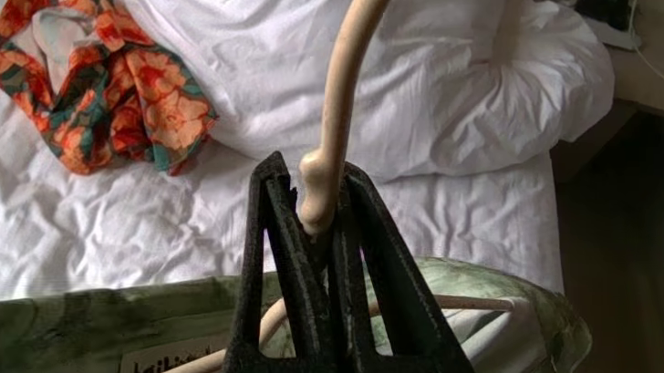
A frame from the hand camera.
Along the camera's viewing axis, the orange patterned garment @ (98, 77) is 83.2 centimetres out.
The distance from the camera to the spot at (607, 120) exceeds that to the spot at (418, 21) by 72.2 centimetres.
Out of the bedside stand @ (649, 67) and the spot at (565, 33), the one further from the camera is the bedside stand @ (649, 67).
When the spot at (164, 251) and the spot at (505, 48) are compared by distance to the camera, the closer is the spot at (164, 251).
Along the camera's viewing axis, the spot at (591, 296) is 176.7 centimetres out.
The spot at (400, 101) has a depth from the camera of 90.2 centimetres.
